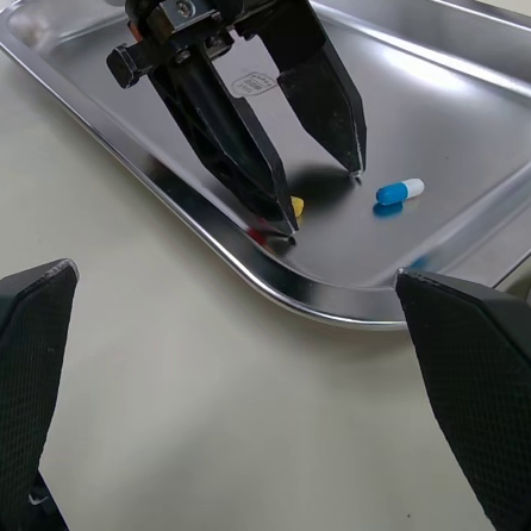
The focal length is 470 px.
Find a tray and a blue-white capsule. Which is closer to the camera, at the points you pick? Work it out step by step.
Tray: pixel (469, 85), depth: about 23.6 cm
Blue-white capsule: pixel (395, 192), depth: about 18.0 cm
Comparison: 18.0 < 23.6
Answer: blue-white capsule
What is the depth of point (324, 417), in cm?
13.5
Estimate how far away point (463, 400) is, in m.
0.078
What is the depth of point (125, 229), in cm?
19.3
